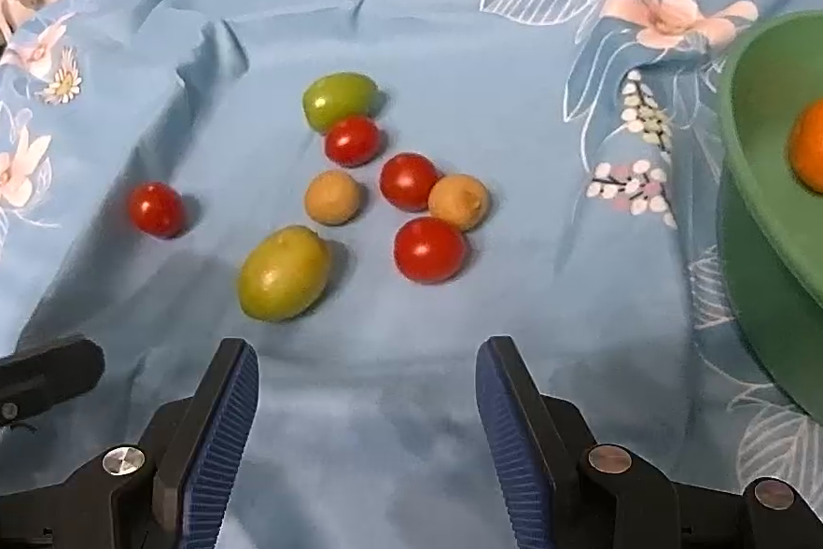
Q: To place the green fruit at (x=280, y=280) at the red tomato at (x=430, y=251), which direction across the image would it travel, left or right?
A: right
Q: Is the green fruit at (x=280, y=280) more than 2.8 cm wide? (yes/no)
A: yes
Q: if the fingers only open to 6.8 cm, is the red tomato at (x=430, y=251) narrow enough for them? (yes/no)
A: yes
